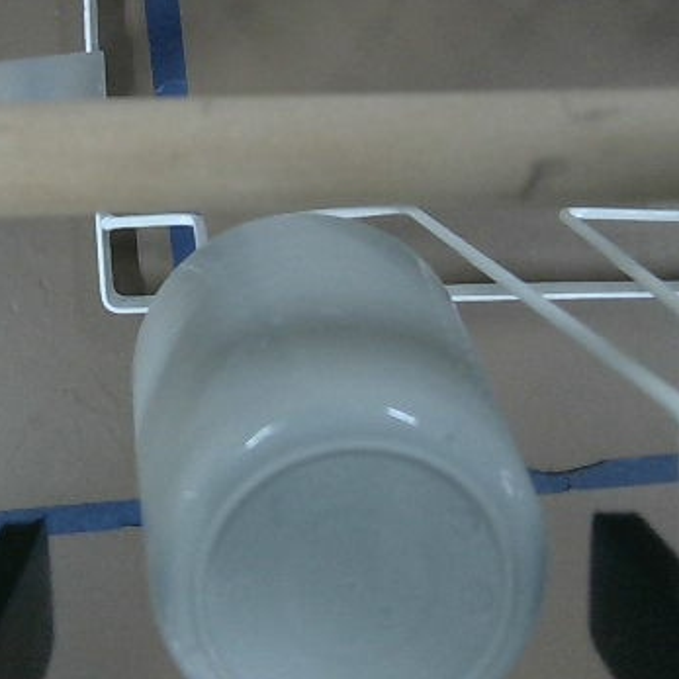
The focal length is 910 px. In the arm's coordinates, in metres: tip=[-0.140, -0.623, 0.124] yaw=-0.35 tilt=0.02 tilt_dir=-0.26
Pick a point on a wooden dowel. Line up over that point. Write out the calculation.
Wooden dowel: at (400, 143)
Spot straight below the gripper: (313, 539)
Error right in the image ≈ 0.006 m
Error up in the image ≈ 0.071 m
Image right, in the arm's axes = (cos(yaw), sin(yaw)) = (cos(-0.35), sin(-0.35)) = (0.939, -0.343)
Image up, in the arm's axes = (-sin(yaw), cos(yaw)) = (0.343, 0.939)
Move = error right × image right + error up × image up = 0.006 × (0.939, -0.343) + 0.071 × (0.343, 0.939) = (0.030, 0.065) m
Goal = tip + move = (-0.140, -0.623) + (0.030, 0.065) = (-0.110, -0.558) m
Length of the move = √(0.030² + 0.065²) = 0.072 m
Lined up before the move (within 0.02 m)? 0.072 ≥ 0.02, so no
